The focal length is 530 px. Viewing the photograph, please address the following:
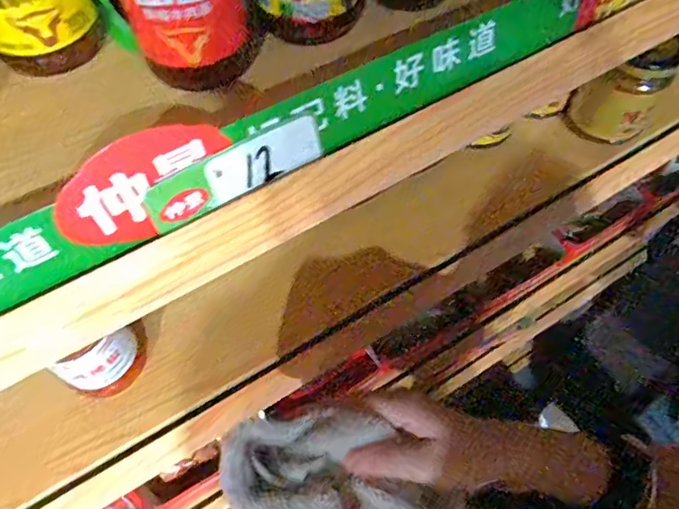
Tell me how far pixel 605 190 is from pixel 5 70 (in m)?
0.553

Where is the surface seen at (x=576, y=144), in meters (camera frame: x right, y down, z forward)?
(0.247, -0.115, 0.554)

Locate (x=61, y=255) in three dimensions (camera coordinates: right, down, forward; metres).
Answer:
(-0.114, 0.001, 0.220)

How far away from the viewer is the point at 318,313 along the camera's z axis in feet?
1.548

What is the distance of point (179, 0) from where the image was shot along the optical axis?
0.230m

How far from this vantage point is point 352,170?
0.268m

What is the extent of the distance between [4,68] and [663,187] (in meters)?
0.799

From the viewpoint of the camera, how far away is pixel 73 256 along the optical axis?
223 mm

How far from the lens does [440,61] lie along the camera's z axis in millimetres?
266

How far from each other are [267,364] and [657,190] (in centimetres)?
64.2

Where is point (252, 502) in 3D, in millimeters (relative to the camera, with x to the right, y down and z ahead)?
(-47, 135, 287)

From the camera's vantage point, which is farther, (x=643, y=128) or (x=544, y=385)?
(x=544, y=385)

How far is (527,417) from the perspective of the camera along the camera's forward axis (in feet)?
3.271

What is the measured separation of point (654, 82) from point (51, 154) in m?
0.486

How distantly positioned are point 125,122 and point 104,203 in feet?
0.206

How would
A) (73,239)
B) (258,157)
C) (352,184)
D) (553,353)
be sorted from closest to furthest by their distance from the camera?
1. (73,239)
2. (258,157)
3. (352,184)
4. (553,353)

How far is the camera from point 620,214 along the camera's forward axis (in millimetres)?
802

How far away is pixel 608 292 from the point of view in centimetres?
89.8

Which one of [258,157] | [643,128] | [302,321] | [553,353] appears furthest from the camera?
[553,353]

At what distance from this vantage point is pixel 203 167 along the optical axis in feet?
0.751

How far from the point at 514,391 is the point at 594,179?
554mm

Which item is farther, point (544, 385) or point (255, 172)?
point (544, 385)

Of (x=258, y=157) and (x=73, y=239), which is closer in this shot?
(x=73, y=239)
